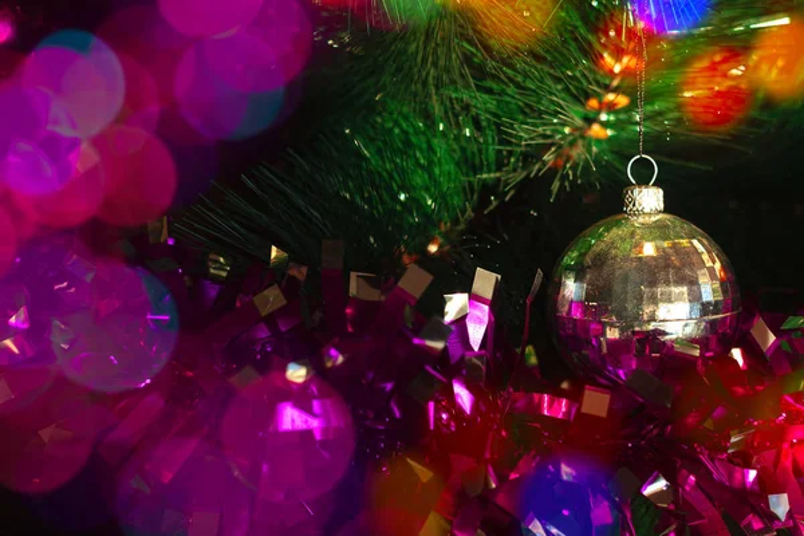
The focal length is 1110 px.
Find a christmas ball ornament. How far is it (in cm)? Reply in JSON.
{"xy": [643, 294], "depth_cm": 35.9}
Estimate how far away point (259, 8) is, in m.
0.332
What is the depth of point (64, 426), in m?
0.302
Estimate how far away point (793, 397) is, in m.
0.320
